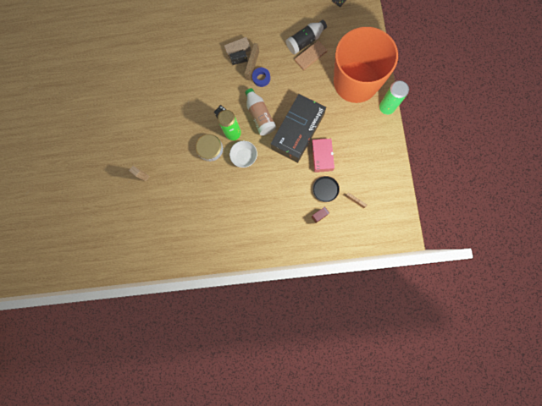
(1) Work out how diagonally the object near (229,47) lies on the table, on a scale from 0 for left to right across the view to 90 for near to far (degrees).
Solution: Around 21 degrees.
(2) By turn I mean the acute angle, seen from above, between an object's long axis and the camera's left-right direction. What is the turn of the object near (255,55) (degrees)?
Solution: Around 74 degrees.
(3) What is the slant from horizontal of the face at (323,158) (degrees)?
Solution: Around 0 degrees.
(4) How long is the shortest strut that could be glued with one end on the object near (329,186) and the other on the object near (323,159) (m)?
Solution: Around 0.017 m.
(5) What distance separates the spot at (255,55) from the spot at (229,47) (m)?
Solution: Around 0.100 m.
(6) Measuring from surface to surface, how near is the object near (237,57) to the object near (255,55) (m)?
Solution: Around 0.014 m.
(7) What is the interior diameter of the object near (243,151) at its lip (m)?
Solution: Around 0.085 m.
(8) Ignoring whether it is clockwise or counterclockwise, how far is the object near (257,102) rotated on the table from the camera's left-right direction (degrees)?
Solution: Around 65 degrees.
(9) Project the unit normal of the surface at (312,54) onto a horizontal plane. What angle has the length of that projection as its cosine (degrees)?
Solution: Around 89 degrees.
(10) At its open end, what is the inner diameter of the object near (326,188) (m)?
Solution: Around 0.083 m.
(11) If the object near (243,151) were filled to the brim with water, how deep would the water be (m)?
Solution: Around 0.028 m.
